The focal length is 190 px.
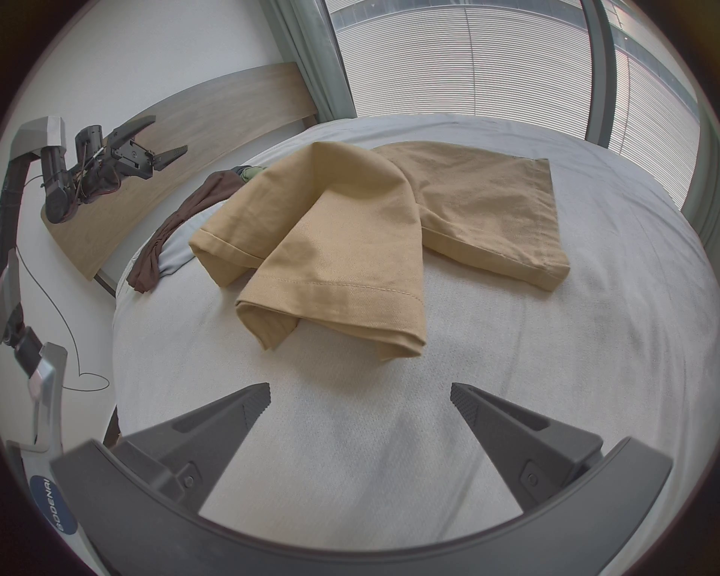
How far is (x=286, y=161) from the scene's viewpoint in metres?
0.141

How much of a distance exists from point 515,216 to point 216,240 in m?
0.275

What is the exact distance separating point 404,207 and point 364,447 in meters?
0.155

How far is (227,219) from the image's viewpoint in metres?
0.131

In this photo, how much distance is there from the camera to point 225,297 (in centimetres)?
20.6

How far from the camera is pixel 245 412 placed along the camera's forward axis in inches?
2.63

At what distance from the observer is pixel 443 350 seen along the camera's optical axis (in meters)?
0.117

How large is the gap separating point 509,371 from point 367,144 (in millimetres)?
555

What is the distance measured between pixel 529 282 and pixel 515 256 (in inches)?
1.00

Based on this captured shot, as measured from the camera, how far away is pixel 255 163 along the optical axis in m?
0.634

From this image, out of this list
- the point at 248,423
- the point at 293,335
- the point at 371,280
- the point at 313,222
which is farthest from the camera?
the point at 293,335

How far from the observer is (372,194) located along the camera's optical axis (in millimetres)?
145

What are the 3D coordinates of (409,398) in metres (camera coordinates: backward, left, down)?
(-0.105, -0.030, 0.065)

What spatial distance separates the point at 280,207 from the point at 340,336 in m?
0.116

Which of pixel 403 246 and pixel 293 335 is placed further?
pixel 293 335

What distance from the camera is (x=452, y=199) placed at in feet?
0.629

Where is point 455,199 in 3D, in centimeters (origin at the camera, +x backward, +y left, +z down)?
(-19.1, -10.5, -9.9)

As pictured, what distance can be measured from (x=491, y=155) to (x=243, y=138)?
3.486ft

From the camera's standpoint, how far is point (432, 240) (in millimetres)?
153

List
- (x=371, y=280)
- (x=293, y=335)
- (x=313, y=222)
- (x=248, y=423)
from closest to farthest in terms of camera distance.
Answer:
1. (x=248, y=423)
2. (x=371, y=280)
3. (x=313, y=222)
4. (x=293, y=335)

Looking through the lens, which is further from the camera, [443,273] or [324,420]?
[443,273]

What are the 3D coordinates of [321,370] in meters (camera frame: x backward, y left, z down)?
(-0.129, 0.027, 0.057)

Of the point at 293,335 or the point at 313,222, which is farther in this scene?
the point at 293,335
